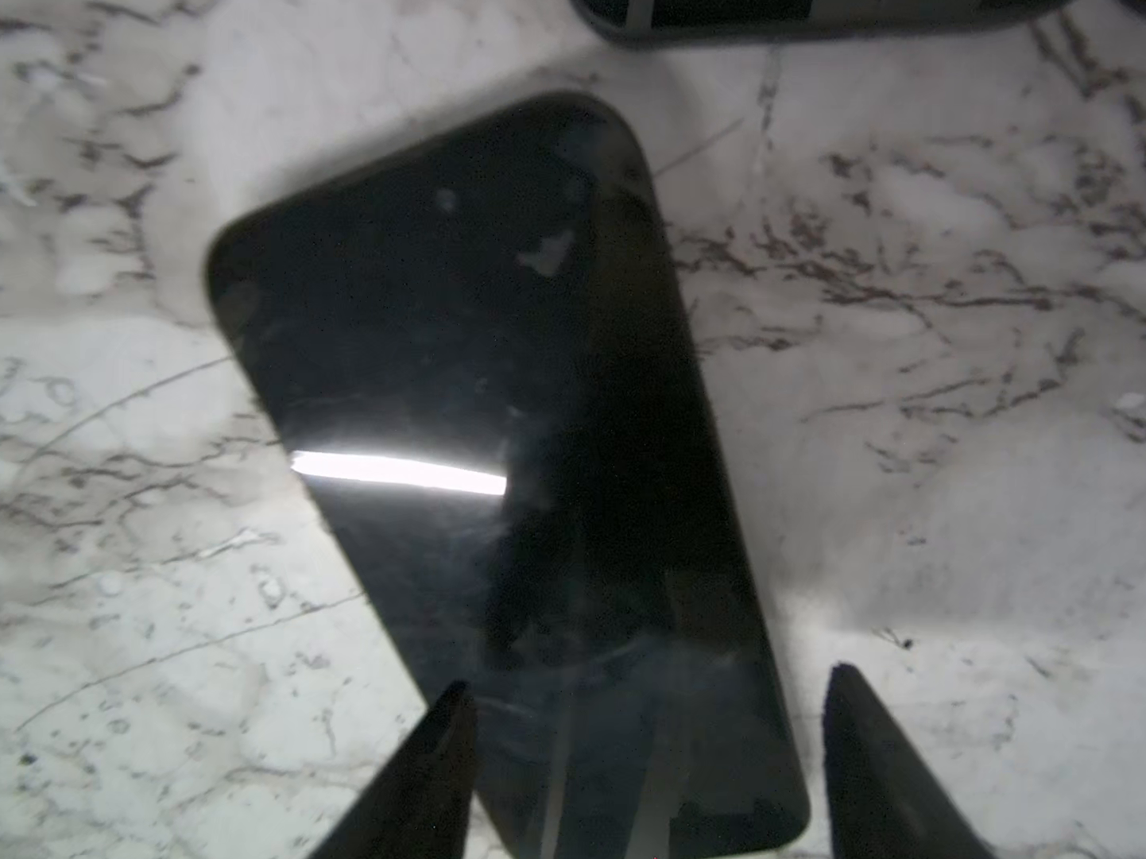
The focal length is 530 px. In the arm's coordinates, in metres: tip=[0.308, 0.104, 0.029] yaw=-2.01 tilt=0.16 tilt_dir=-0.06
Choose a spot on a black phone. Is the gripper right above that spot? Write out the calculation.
Black phone: pixel (505, 447)
Going straight down, the gripper lands at: (614, 684)
Error right in the image ≈ -0.017 m
Error up in the image ≈ 0.046 m
Image right, in the arm's axes = (cos(yaw), sin(yaw)) = (cos(-2.01), sin(-2.01)) = (-0.425, -0.905)
Image up, in the arm's axes = (-sin(yaw), cos(yaw)) = (0.905, -0.425)
Move = error right × image right + error up × image up = -0.017 × (-0.425, -0.905) + 0.046 × (0.905, -0.425) = (0.049, -0.004) m
New position = tip + move = (0.308, 0.104) + (0.049, -0.004) = (0.357, 0.100) m
Distance to move = √(0.049² + (-0.004)²) = 0.049 m
Lined up (within 0.02 m)? 0.049 ≥ 0.02, so no
